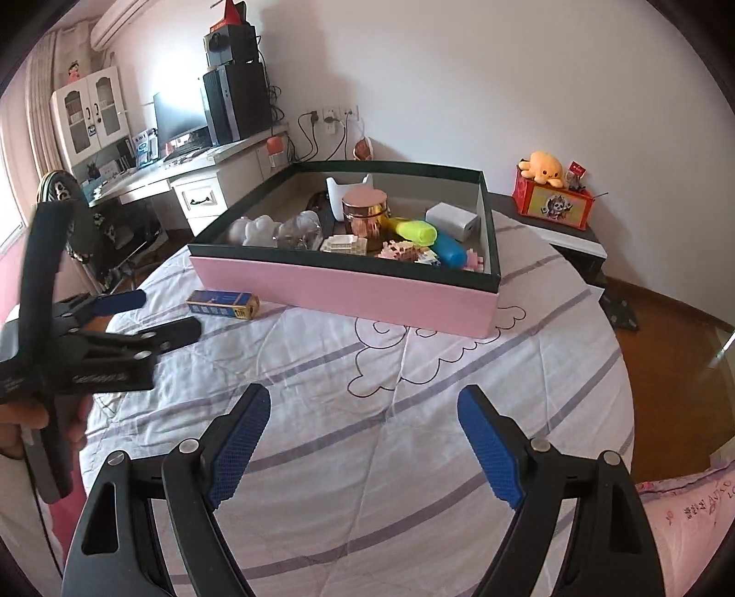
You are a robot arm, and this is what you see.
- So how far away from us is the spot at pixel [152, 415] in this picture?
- Maybe 170 mm.
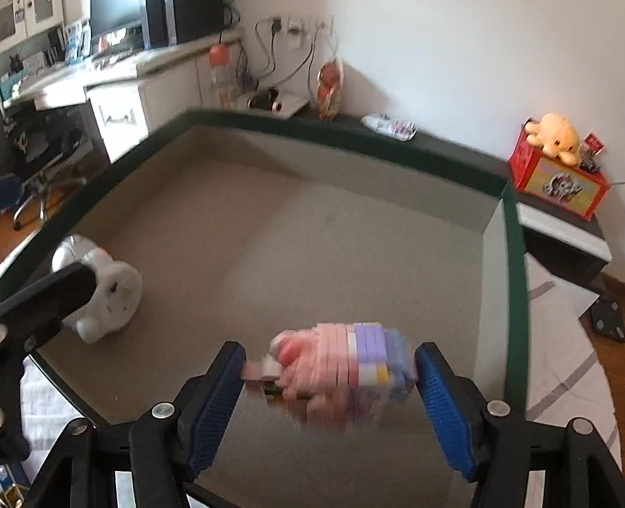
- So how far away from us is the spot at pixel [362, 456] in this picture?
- Maybe 123 mm.
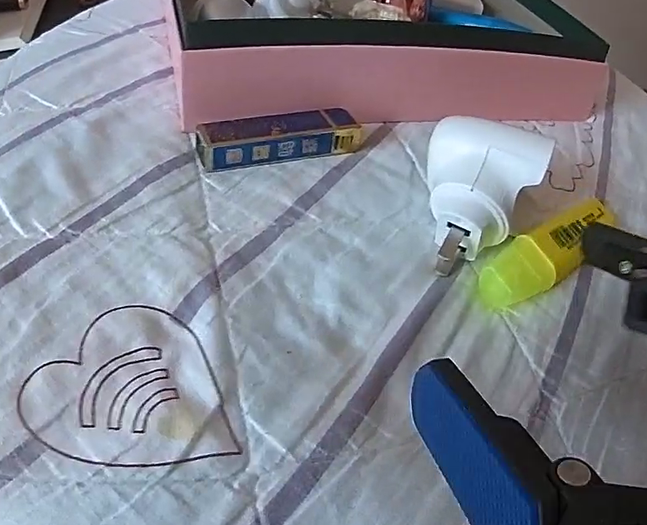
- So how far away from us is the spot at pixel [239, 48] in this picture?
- Maybe 220 mm.
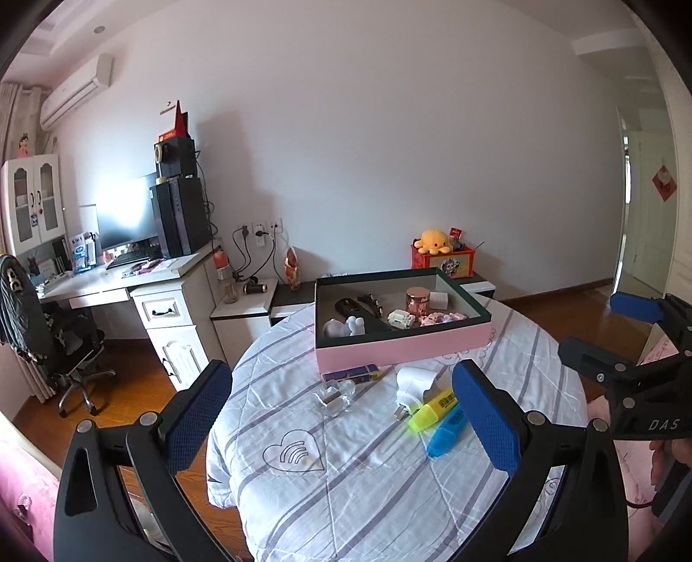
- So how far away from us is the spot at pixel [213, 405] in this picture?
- Maybe 85 mm.
